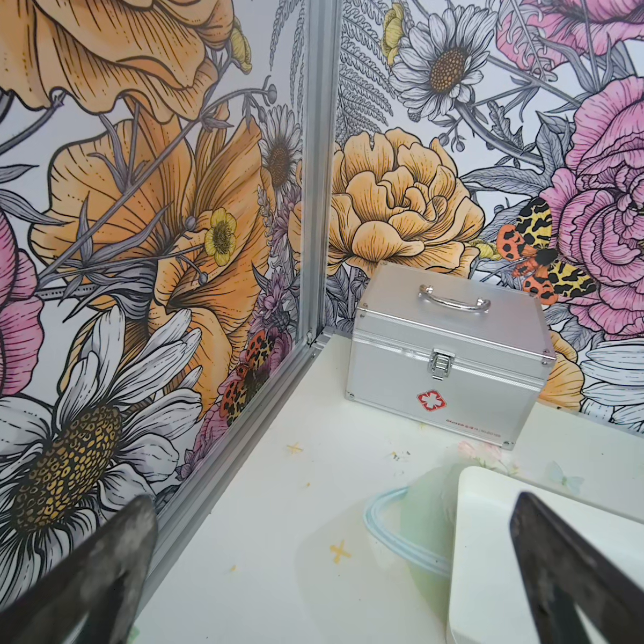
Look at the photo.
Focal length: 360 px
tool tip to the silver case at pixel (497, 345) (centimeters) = 40.5
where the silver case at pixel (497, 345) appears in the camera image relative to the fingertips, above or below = above
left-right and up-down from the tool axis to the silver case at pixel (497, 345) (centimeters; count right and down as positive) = [19.7, 14.9]
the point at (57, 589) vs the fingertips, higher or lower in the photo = lower
